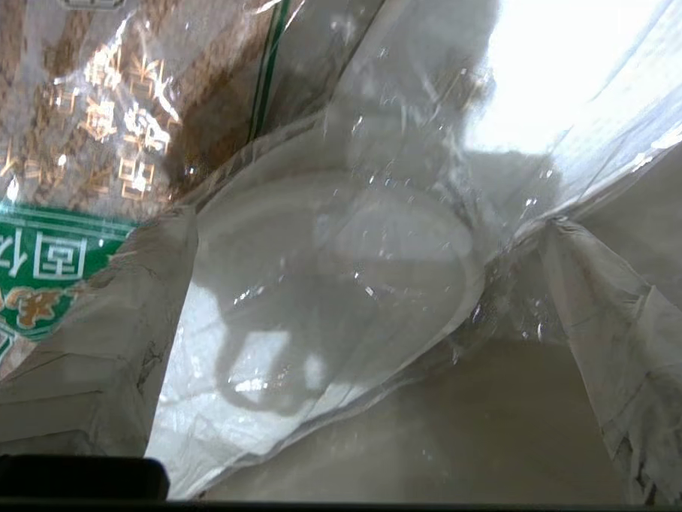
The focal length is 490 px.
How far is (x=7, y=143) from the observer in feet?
0.52

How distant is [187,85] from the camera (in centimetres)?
16.5

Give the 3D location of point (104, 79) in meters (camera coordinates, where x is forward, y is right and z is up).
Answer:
(0.157, -0.078, 0.058)

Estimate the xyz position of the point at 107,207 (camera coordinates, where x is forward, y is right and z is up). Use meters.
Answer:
(0.178, -0.088, 0.018)

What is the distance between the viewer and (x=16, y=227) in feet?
0.57

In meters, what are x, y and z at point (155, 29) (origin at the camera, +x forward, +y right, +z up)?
(0.152, -0.060, 0.072)

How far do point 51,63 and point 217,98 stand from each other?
0.05 m

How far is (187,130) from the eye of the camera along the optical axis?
173 mm

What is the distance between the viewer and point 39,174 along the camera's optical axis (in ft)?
0.55

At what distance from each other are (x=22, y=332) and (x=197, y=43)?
142 millimetres

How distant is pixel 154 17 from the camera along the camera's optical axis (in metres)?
0.15

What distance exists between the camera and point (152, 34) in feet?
0.50

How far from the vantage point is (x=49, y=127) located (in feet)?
0.52

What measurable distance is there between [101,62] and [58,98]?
1.9cm

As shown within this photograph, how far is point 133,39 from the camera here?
0.15 m

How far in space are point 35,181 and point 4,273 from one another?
0.134 ft

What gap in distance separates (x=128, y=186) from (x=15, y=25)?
5.9 cm

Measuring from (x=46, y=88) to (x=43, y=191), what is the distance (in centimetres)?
3.7
